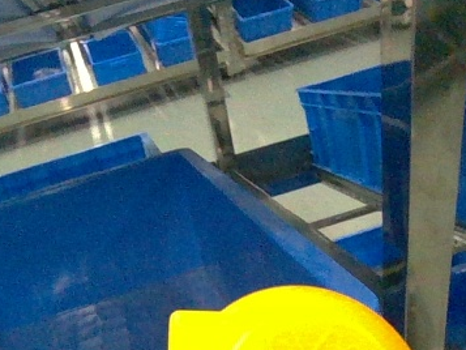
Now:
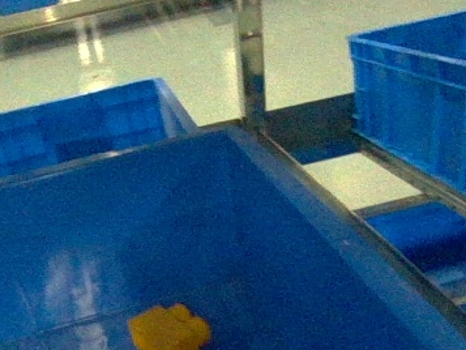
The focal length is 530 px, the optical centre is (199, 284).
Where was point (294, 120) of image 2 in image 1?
[260, 160]
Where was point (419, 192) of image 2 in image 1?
[365, 205]
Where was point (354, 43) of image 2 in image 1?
[302, 93]
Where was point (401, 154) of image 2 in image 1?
[345, 176]
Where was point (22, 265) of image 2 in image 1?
[34, 263]
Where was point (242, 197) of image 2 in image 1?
[193, 197]
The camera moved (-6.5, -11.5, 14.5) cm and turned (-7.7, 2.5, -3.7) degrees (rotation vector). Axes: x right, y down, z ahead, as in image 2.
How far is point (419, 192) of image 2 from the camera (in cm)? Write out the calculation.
In image 1: (365, 205)
Lens distortion: small
Corrected for the turn = (365, 205) rotated by (7.7, -2.5, 3.7) degrees = (351, 142)
Shift in x = 351 - 419 = -68 px
Pixels from centre = 351 - 199 = 152 px
Depth = (focal length * move right - pixels from centre * move ahead) / shift = (530 * (-6.5) - 152 * 14.5) / (-68) = (-3445 - 2204) / (-68) = -5649 / (-68) = 83.1 cm
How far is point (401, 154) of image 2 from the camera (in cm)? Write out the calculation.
In image 1: (345, 176)
Lens distortion: small
Corrected for the turn = (345, 176) rotated by (7.7, -2.5, 3.7) degrees = (334, 110)
Shift in x = 334 - 401 = -67 px
Pixels from centre = 334 - 199 = 135 px
Depth = (focal length * move right - pixels from centre * move ahead) / shift = (530 * (-6.5) - 135 * 14.5) / (-67) = (-3445 - 1957.5) / (-67) = -5402.5 / (-67) = 80.6 cm
